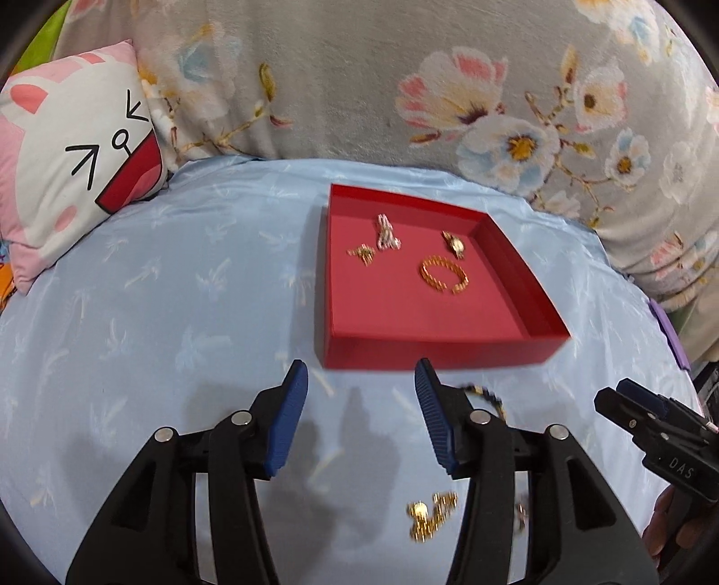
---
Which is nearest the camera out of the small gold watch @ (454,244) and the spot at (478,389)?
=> the spot at (478,389)
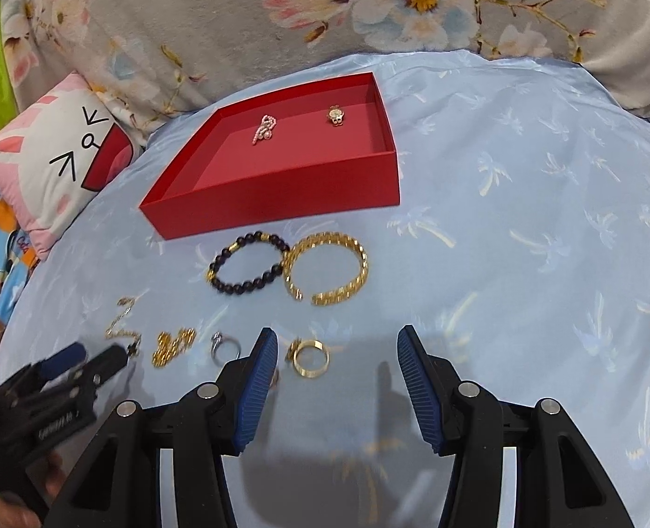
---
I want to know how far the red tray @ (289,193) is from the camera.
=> 22.0 cm
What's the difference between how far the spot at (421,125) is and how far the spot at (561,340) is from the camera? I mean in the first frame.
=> 19.6 cm
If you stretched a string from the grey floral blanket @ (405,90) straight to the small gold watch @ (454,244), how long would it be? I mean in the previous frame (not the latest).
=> 26.8 cm
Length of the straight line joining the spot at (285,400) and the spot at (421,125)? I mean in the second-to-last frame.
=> 48.1 cm
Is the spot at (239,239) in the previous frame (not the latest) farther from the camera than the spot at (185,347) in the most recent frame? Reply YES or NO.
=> YES
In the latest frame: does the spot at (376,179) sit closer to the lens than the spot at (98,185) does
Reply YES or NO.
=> YES
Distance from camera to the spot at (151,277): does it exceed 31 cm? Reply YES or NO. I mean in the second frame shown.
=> NO
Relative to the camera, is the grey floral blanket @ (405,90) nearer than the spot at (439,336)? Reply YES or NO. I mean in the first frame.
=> NO
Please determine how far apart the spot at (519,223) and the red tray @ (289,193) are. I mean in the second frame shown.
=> 18.1 cm
